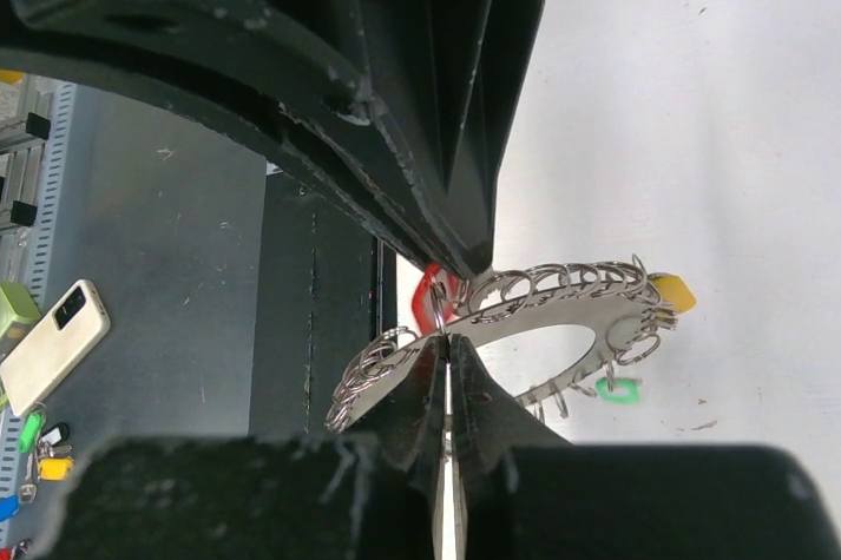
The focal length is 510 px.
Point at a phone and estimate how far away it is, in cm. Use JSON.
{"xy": [69, 330], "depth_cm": 57.8}
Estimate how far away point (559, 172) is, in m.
0.42
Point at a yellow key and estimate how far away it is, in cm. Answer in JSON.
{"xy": [54, 466], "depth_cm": 55.7}
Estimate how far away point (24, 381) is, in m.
0.59
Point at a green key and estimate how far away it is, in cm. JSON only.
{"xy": [38, 419], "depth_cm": 58.2}
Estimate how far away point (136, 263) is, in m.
0.58
